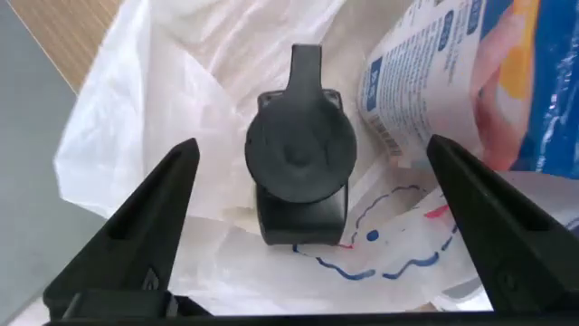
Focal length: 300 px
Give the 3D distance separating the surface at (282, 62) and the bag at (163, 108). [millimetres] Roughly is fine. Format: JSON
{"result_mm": 84}

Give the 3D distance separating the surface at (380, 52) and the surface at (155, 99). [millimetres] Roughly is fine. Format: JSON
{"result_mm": 132}

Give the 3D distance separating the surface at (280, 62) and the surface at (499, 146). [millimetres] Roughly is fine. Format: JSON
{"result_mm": 136}

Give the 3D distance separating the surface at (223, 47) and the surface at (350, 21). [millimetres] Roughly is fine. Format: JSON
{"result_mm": 84}

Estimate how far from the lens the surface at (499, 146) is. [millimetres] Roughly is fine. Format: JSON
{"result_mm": 102}

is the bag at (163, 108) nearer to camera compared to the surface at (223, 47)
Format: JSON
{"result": true}

